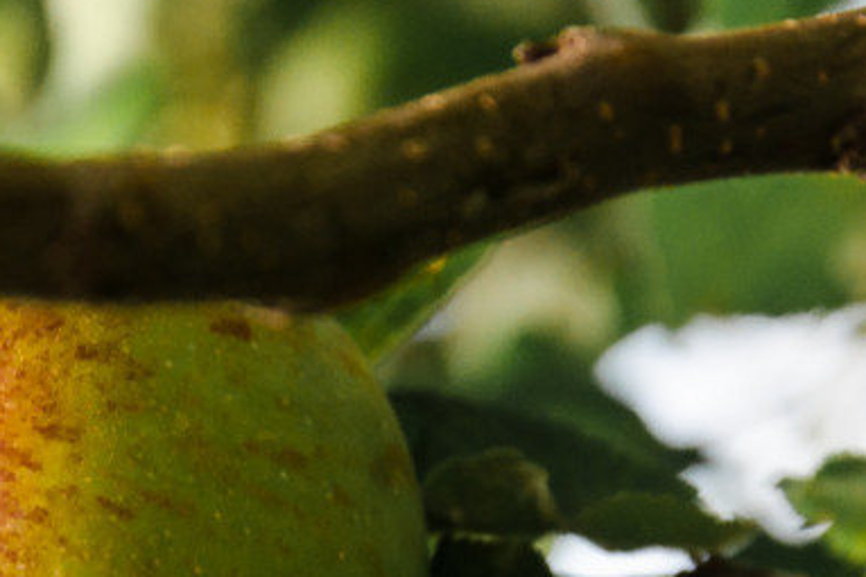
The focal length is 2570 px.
the leaf located at (550,478) range from camera = 28.9 cm.
